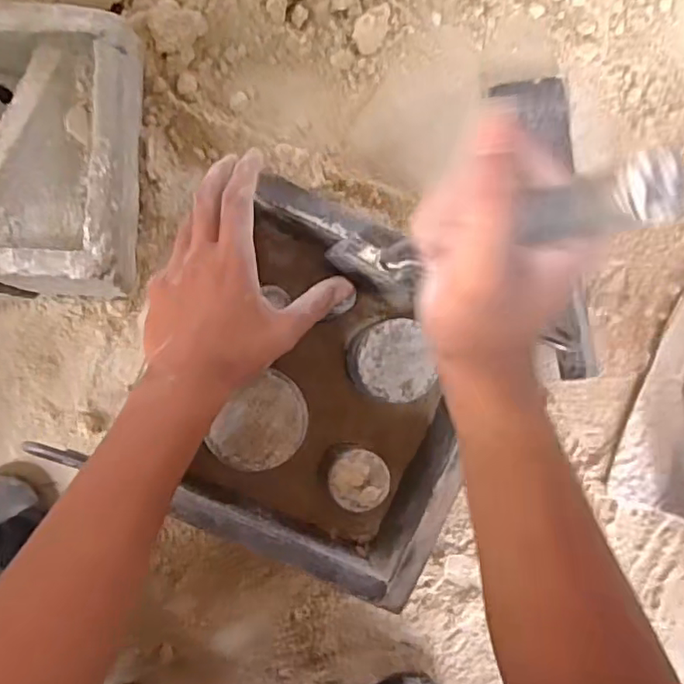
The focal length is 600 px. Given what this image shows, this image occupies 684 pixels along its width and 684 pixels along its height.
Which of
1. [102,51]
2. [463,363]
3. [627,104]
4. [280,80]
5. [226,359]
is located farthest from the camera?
[627,104]

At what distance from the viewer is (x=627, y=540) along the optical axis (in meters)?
0.593

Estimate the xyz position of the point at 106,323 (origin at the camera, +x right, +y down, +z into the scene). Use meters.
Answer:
(-0.208, -0.016, 0.498)

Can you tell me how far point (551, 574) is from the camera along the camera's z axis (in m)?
0.304

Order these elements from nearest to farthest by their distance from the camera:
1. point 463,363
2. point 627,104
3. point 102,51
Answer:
point 463,363
point 102,51
point 627,104

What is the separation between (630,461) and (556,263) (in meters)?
0.406

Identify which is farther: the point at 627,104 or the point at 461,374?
the point at 627,104

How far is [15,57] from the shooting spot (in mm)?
425

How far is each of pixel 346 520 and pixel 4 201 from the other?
1.187ft

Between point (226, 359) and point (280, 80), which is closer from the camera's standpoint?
point (226, 359)

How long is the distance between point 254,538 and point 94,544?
0.155 meters

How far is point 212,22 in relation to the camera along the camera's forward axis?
1.656 ft

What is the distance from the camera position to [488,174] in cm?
23.8

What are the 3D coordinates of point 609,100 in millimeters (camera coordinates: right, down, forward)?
(228, -209, 585)

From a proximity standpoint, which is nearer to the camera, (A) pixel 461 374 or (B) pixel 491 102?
(A) pixel 461 374

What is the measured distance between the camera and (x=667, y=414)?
0.592m

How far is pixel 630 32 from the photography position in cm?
58.7

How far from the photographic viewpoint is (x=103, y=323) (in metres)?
0.497

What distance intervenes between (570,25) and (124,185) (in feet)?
1.351

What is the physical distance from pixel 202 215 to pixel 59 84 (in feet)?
0.556

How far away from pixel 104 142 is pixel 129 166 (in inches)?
1.35

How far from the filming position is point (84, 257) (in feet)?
1.336

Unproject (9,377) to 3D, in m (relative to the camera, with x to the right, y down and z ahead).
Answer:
(-0.295, 0.031, 0.488)
